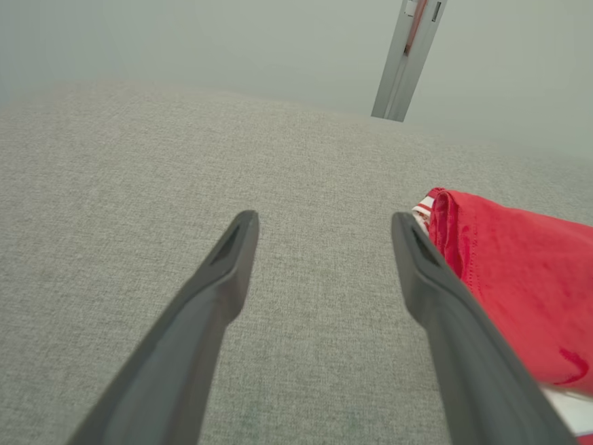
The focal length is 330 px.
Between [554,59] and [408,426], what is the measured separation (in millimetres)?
807

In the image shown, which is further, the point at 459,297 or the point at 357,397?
the point at 357,397

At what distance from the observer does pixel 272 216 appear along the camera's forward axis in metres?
0.25

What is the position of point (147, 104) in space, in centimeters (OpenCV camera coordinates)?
(-16.7, -13.3, 36.9)

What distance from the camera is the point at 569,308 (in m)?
0.19

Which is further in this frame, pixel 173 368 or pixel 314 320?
pixel 314 320

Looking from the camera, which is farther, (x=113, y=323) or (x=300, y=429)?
(x=113, y=323)

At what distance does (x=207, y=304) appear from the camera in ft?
0.24

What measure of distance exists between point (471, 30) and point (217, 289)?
762 millimetres

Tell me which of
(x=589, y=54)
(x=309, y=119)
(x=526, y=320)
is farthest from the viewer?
(x=589, y=54)

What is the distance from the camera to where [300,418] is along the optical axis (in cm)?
16.2

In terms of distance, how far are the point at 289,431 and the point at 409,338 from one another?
0.08 metres

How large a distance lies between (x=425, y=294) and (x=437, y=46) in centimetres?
72.6

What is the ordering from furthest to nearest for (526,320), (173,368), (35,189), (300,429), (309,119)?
1. (309,119)
2. (35,189)
3. (526,320)
4. (300,429)
5. (173,368)

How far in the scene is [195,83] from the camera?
736mm

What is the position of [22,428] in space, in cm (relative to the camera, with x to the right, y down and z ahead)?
(-11.9, 8.9, 14.6)

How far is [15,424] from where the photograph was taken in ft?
0.48

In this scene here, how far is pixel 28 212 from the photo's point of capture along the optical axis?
22.8cm

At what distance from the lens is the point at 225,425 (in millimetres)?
157

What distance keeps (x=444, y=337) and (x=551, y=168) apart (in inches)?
17.33

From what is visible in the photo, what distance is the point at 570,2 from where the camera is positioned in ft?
1.84

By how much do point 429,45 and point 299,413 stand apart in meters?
0.71

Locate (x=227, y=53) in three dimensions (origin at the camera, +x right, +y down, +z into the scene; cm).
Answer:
(-14.7, -36.4, 69.1)
